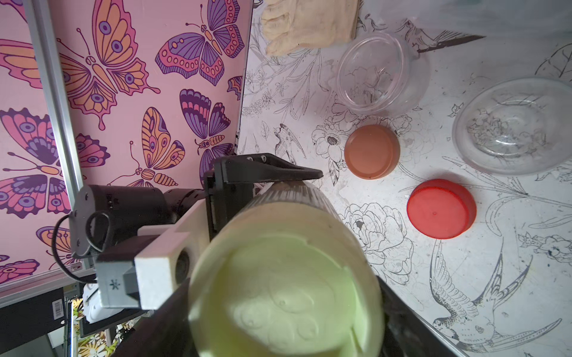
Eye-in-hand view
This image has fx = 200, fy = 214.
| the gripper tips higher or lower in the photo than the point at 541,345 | higher |
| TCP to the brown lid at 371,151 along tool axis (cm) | 23.8 |
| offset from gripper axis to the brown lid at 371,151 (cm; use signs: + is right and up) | [14.0, -2.3] |
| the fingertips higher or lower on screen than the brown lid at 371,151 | lower |
